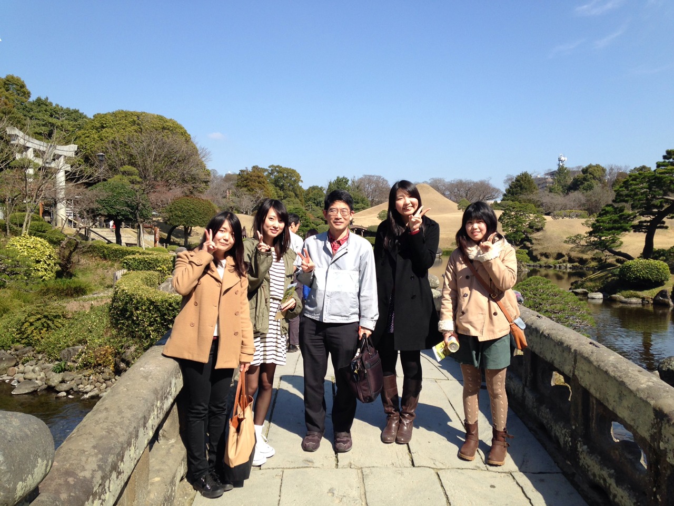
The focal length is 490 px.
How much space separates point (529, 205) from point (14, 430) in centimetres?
4059

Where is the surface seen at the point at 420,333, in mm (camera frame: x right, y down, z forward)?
(524, 501, 3041)

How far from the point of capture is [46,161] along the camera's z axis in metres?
16.8

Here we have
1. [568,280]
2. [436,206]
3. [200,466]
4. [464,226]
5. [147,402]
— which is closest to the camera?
[147,402]

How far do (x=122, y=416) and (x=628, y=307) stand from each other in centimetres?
1991

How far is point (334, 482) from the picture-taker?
266 centimetres

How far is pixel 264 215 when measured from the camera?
117 inches

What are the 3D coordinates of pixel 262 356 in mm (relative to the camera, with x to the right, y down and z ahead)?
(-446, 620, 2922)

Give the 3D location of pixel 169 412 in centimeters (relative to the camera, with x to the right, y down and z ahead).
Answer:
(-88, 83, 255)

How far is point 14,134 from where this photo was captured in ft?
60.4

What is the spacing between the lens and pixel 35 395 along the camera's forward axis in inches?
319

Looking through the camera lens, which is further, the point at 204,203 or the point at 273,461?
the point at 204,203

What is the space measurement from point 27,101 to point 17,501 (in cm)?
4187

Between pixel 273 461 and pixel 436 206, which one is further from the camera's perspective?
pixel 436 206

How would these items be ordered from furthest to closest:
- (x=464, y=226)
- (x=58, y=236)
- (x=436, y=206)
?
(x=436, y=206), (x=58, y=236), (x=464, y=226)

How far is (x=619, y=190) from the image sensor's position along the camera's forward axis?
918 inches

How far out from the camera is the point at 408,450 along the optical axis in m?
3.05

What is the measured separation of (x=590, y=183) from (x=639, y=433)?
60.8 m

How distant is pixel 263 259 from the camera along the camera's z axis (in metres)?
2.82

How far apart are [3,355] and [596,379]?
10023 millimetres

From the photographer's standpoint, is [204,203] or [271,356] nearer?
[271,356]

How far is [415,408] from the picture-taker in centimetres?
350

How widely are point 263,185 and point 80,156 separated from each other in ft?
63.2
